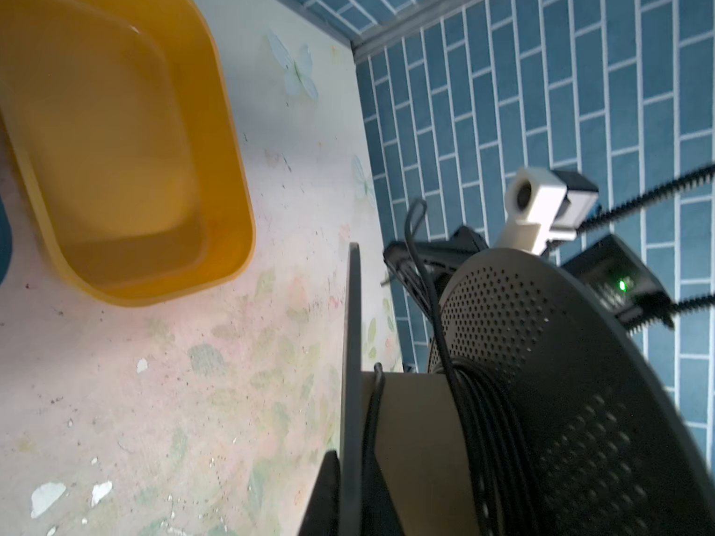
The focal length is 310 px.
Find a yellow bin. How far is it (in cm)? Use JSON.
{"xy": [102, 55], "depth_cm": 27.1}
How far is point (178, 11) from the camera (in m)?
0.280
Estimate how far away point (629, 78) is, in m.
0.505
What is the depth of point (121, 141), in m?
0.280
